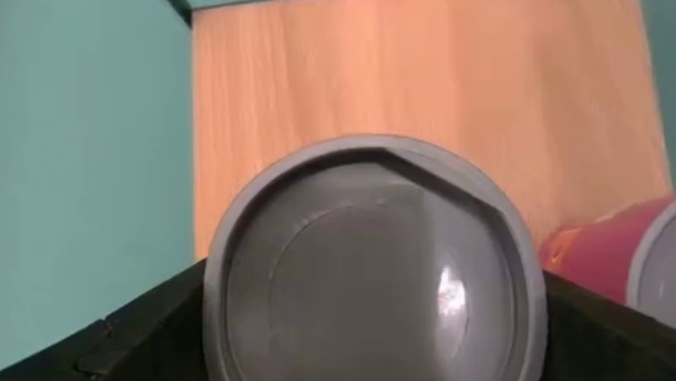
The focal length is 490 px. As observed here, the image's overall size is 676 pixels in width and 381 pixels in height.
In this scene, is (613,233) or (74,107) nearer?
(613,233)

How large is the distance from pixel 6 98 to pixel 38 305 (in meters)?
0.12

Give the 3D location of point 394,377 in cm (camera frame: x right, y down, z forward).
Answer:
(1.1, 3.7, 9.6)

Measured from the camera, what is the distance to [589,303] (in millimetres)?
83

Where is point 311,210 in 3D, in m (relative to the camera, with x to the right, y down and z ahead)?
(-0.005, 0.004, 0.097)

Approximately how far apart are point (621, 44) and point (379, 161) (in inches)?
6.27

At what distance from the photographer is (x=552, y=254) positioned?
172 millimetres

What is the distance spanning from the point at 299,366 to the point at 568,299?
0.170ft

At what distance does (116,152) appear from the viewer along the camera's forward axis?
0.845 ft

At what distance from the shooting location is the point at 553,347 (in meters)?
0.09

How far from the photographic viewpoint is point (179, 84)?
0.851ft

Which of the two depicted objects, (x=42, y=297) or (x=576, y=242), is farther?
(x=42, y=297)

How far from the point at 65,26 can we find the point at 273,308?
254 mm

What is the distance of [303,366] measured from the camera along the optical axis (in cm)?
9.7

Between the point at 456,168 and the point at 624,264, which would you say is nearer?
the point at 456,168

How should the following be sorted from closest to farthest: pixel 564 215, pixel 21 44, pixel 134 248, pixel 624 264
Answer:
pixel 624 264 → pixel 564 215 → pixel 134 248 → pixel 21 44

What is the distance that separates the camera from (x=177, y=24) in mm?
264

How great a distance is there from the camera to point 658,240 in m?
0.11

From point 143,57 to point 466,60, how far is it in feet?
0.57

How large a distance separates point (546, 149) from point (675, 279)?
95mm

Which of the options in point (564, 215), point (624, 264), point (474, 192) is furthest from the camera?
point (564, 215)

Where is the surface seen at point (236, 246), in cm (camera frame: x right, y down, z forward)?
(-2.0, 1.1, 9.4)

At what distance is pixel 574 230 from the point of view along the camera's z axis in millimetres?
168
